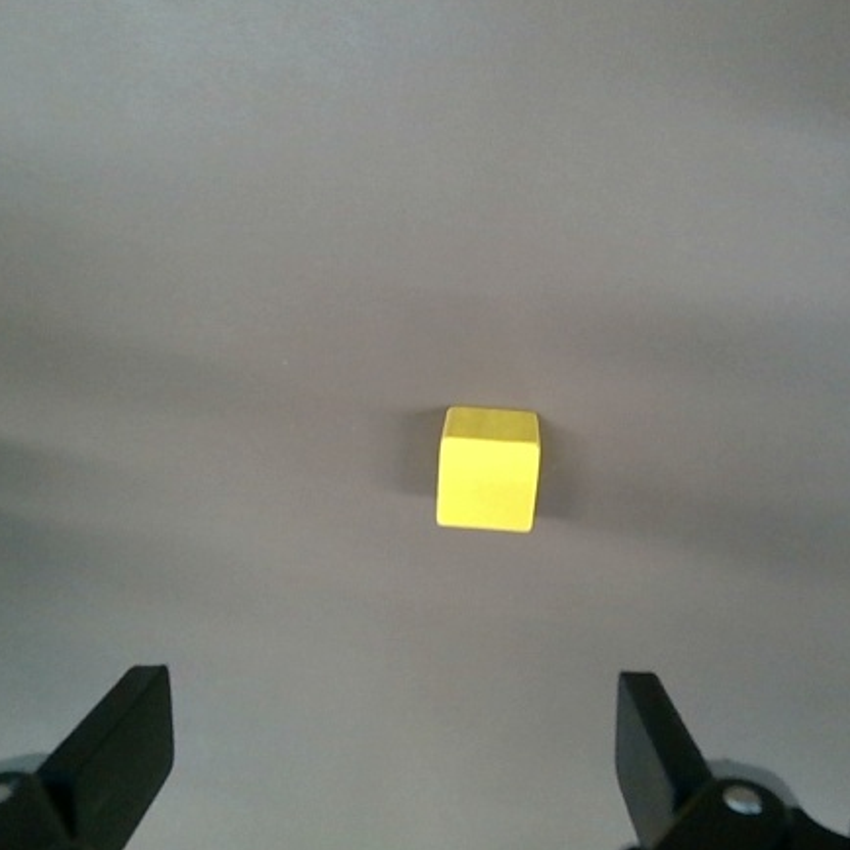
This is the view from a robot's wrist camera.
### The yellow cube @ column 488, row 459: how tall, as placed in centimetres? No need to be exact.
I'd say 5 centimeters.

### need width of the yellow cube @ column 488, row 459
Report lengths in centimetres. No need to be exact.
roughly 5 centimeters

